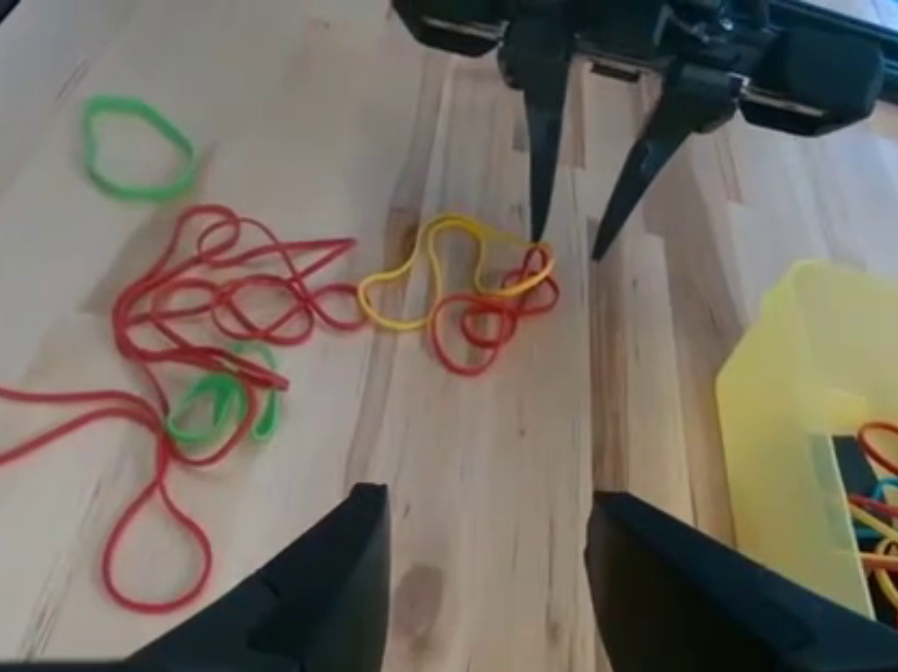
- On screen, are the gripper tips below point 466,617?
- no
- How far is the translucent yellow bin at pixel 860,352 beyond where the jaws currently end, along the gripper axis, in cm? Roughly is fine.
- roughly 21 cm
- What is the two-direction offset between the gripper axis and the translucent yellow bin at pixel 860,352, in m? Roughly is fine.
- right: 0.19 m and down: 0.04 m
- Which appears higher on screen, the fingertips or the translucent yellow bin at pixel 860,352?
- the translucent yellow bin at pixel 860,352
